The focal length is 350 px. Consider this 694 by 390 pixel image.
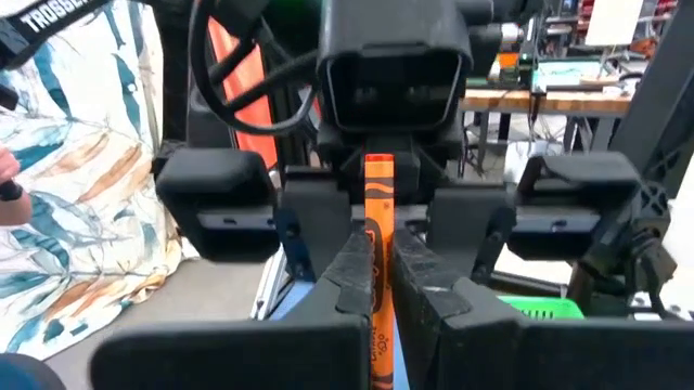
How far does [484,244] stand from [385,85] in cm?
6.7

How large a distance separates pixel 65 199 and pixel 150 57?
2.452 feet

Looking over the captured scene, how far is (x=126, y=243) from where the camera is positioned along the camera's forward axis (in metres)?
1.751

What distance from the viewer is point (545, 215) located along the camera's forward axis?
0.145m

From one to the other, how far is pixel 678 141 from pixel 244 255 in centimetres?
36.6

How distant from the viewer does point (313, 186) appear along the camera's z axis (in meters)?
0.135

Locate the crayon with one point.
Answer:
(378, 271)

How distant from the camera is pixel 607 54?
5.430ft

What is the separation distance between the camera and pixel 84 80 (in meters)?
1.493

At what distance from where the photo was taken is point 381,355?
0.103m

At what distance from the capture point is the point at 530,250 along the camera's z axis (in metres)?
0.163

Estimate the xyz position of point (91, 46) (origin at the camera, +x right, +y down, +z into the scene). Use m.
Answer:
(-1.082, -0.628, 1.486)

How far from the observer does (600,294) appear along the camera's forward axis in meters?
0.356

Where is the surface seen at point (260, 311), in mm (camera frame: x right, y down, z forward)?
(-108, 148, 443)

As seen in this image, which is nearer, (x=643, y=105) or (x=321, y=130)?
(x=321, y=130)

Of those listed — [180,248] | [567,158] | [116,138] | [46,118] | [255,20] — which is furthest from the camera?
[180,248]

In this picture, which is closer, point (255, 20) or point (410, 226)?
point (410, 226)

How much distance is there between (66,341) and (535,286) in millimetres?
1909
